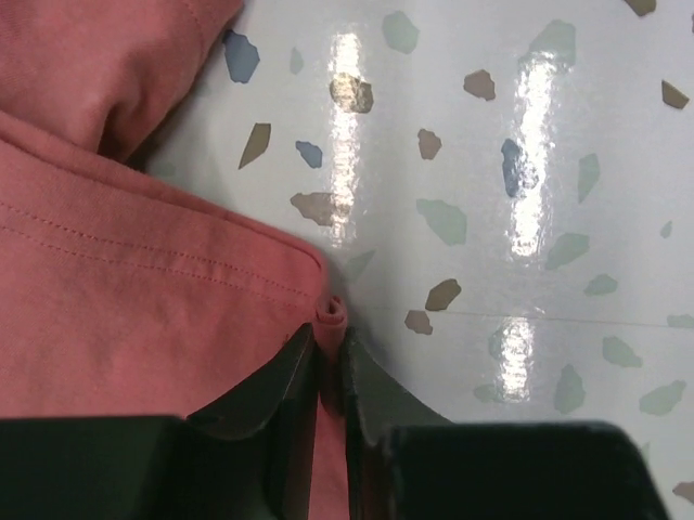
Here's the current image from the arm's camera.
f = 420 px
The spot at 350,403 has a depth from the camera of 0.082 m.
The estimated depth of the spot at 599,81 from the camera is 0.130 m.
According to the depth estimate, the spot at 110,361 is 0.138 m from the camera.
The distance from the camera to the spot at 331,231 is 0.149 m.
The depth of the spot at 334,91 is 0.143 m.
